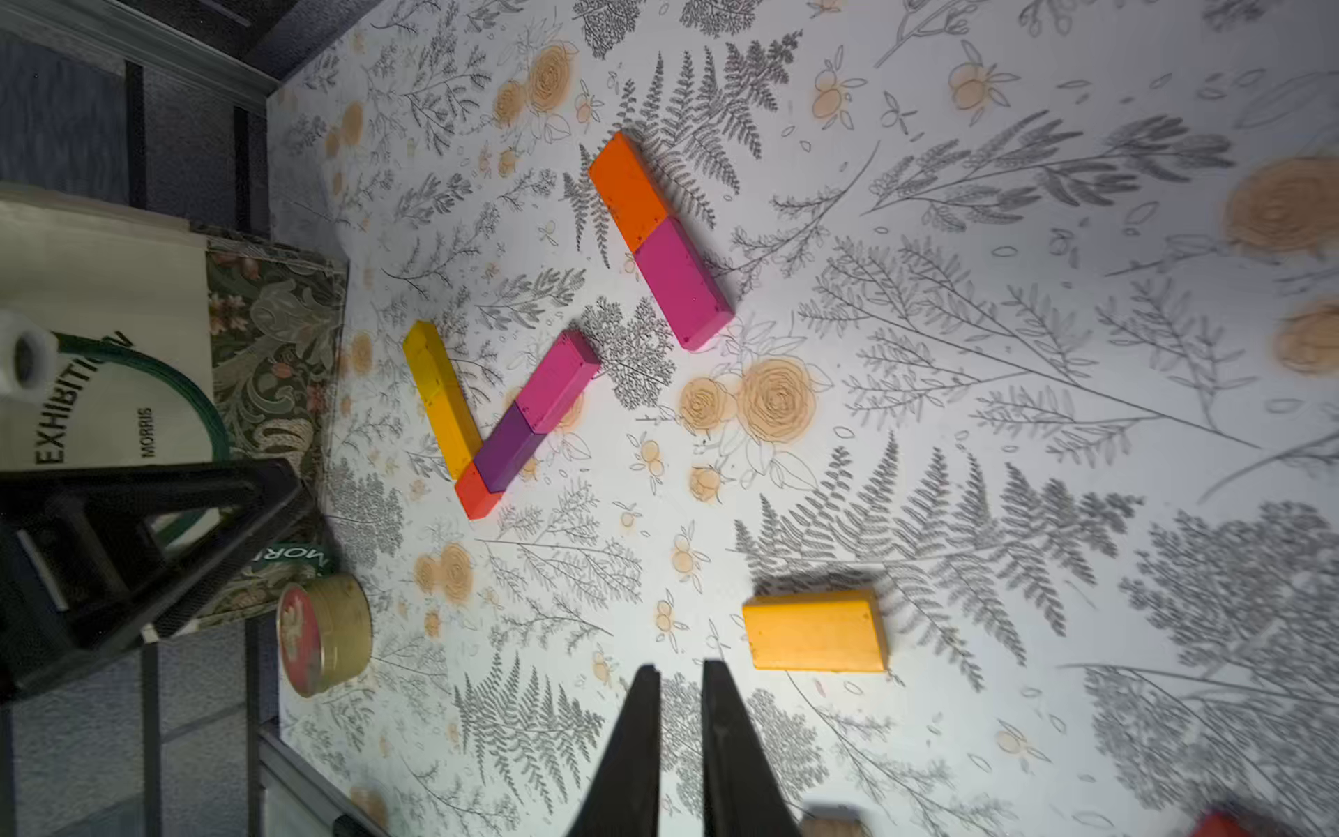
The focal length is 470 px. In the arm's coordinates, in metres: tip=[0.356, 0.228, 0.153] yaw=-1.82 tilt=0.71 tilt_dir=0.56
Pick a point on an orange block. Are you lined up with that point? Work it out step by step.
Orange block: pixel (625, 184)
Where the gripper would land if lowered straight down: (842, 541)
Offset right in the image ≈ -0.114 m
Offset up in the image ≈ 0.174 m
Image right, in the arm's axes = (cos(yaw), sin(yaw)) = (cos(-1.82), sin(-1.82)) = (-0.247, -0.969)
Image up, in the arm's axes = (-sin(yaw), cos(yaw)) = (0.969, -0.247)
Move = offset right * image right + offset up * image up = -0.114 * (-0.247, -0.969) + 0.174 * (0.969, -0.247) = (0.197, 0.067) m
Goal = tip + move = (0.356, 0.228) + (0.197, 0.067) = (0.553, 0.295) m
Length of the move = sqrt(0.197^2 + 0.067^2) = 0.208 m
Lined up (within 0.02 m)? 0.208 >= 0.02, so no
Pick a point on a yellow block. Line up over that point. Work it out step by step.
Yellow block: pixel (816, 632)
Where the gripper would land if lowered straight down: (842, 541)
Offset right in the image ≈ -0.008 m
Offset up in the image ≈ -0.037 m
Image right, in the arm's axes = (cos(yaw), sin(yaw)) = (cos(-1.82), sin(-1.82)) = (-0.247, -0.969)
Image up, in the arm's axes = (-sin(yaw), cos(yaw)) = (0.969, -0.247)
Move = offset right * image right + offset up * image up = -0.008 * (-0.247, -0.969) + (-0.037) * (0.969, -0.247) = (-0.034, 0.017) m
Goal = tip + move = (0.356, 0.228) + (-0.034, 0.017) = (0.322, 0.245) m
Length of the move = sqrt((-0.034)^2 + 0.017^2) = 0.038 m
Lined up to begin with (within 0.02 m)? 0.038 >= 0.02, so no
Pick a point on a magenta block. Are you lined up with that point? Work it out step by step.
Magenta block: pixel (694, 306)
Where the gripper would land if lowered straight down: (842, 541)
Offset right in the image ≈ -0.069 m
Offset up in the image ≈ 0.105 m
Image right, in the arm's axes = (cos(yaw), sin(yaw)) = (cos(-1.82), sin(-1.82)) = (-0.247, -0.969)
Image up, in the arm's axes = (-sin(yaw), cos(yaw)) = (0.969, -0.247)
Move = offset right * image right + offset up * image up = -0.069 * (-0.247, -0.969) + 0.105 * (0.969, -0.247) = (0.119, 0.041) m
Goal = tip + move = (0.356, 0.228) + (0.119, 0.041) = (0.475, 0.269) m
Length of the move = sqrt(0.119^2 + 0.041^2) = 0.126 m
Lined up (within 0.02 m)? 0.126 >= 0.02, so no
